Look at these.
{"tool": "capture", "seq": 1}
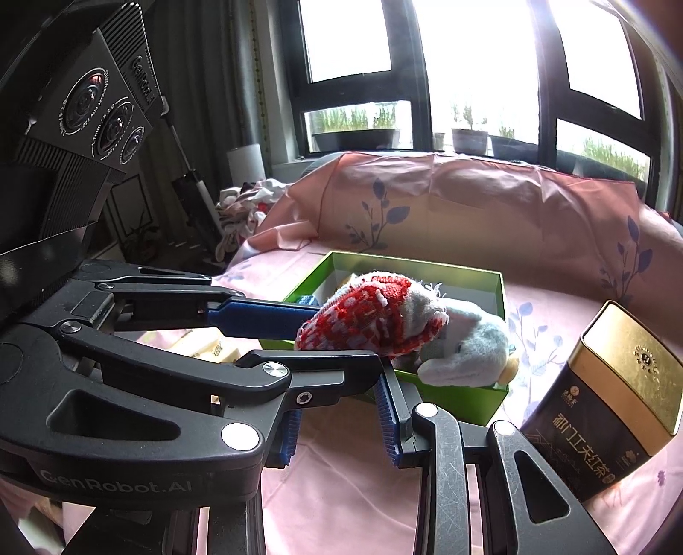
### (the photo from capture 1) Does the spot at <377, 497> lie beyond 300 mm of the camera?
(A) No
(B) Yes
A

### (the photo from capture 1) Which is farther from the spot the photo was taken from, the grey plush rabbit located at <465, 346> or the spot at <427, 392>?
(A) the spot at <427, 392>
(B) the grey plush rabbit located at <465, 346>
A

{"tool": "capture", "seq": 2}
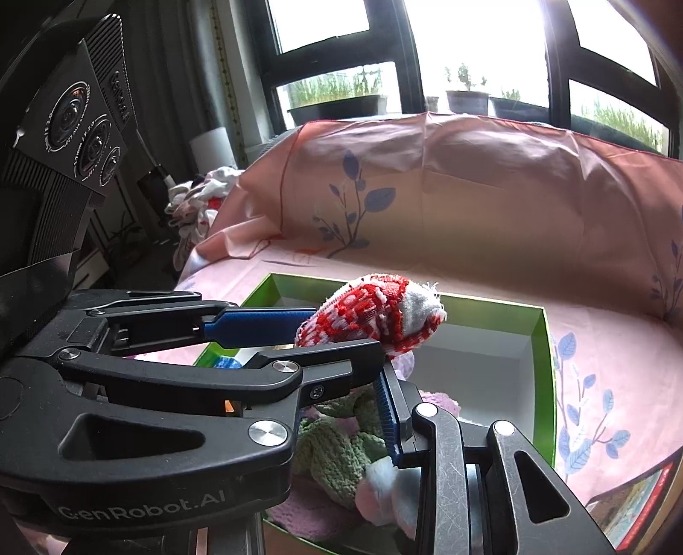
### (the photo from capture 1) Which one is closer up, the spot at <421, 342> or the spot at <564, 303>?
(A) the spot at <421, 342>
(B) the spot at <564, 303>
A

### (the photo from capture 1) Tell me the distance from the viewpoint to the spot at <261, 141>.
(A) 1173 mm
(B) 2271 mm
A

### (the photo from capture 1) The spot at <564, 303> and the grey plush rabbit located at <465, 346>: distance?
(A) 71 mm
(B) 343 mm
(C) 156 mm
B

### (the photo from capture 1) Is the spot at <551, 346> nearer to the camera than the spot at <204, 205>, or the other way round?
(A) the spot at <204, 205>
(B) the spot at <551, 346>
B

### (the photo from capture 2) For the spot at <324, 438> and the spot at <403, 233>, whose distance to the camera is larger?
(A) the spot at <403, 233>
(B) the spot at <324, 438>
A

